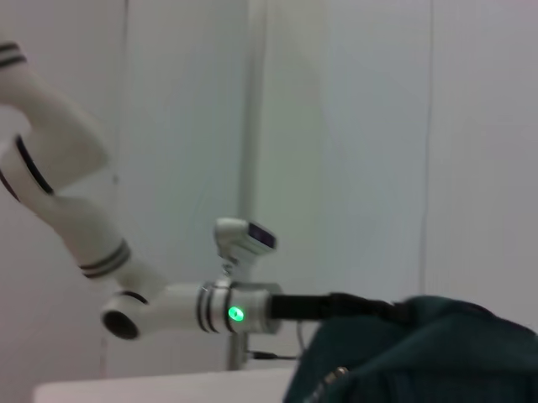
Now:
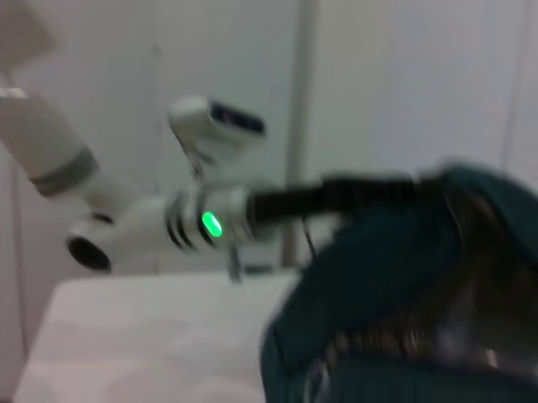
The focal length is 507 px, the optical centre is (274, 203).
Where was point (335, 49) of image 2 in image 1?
[273, 173]
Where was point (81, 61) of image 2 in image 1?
hidden
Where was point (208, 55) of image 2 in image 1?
[161, 177]
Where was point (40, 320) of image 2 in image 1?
out of view
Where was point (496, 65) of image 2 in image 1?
[404, 186]
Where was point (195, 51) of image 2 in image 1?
[149, 174]
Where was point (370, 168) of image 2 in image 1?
[309, 271]
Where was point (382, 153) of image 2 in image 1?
[319, 257]
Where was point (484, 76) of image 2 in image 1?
[396, 194]
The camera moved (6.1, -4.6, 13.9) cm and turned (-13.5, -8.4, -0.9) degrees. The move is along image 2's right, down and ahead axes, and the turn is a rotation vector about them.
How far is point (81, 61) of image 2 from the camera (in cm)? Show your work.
In image 1: hidden, so can't triangulate
Depth by eye ≈ 129.0 cm
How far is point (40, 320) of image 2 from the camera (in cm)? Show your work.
In image 1: out of view, so can't triangulate
Depth by eye ≈ 140.8 cm
